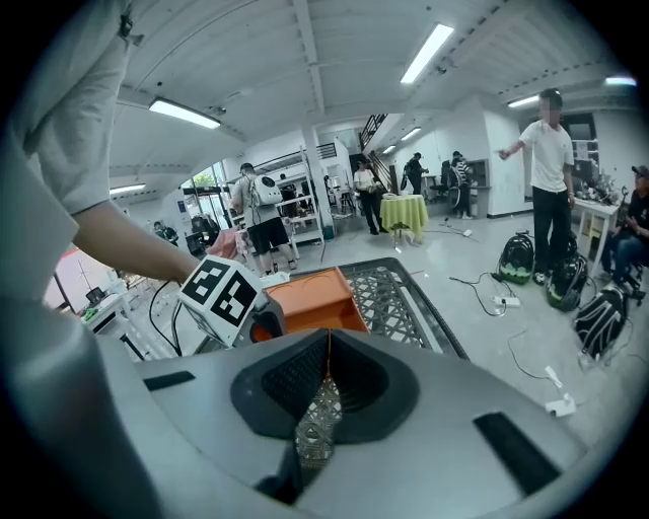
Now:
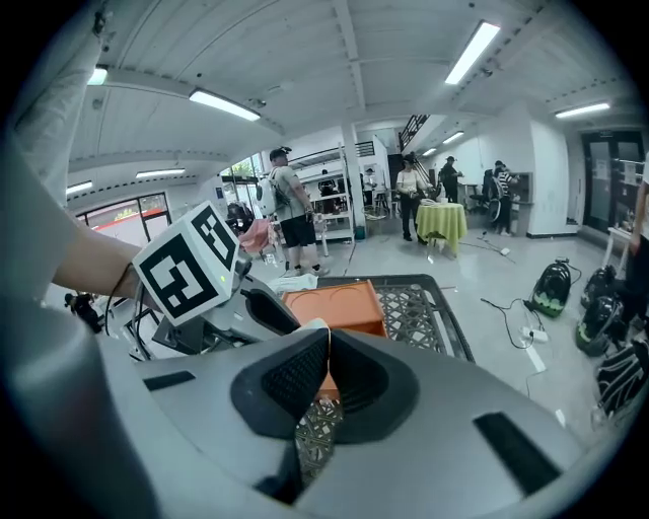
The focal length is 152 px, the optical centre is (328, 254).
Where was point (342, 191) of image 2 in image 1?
[307, 193]
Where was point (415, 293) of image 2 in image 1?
[381, 274]
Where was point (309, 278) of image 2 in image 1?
[281, 275]
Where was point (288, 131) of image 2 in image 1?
[249, 137]
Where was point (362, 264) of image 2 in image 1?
[333, 261]
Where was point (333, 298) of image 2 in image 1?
[304, 287]
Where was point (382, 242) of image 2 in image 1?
[351, 239]
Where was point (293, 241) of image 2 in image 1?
[263, 248]
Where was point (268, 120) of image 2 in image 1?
[228, 127]
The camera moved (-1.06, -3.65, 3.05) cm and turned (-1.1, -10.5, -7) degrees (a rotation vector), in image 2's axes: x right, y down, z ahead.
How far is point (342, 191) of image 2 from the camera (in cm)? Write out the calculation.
Same point in image 1: (307, 193)
Lens distortion: small
Without the rotation = (307, 193) rotated by (1.1, 10.5, 7) degrees = (343, 189)
Parallax in y = 189 - 191 = -2 px, too small to triangulate
Depth ~ 308.1 cm
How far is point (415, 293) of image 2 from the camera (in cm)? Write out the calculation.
Same point in image 1: (381, 274)
Lens distortion: too large to triangulate
Depth ~ 44.2 cm
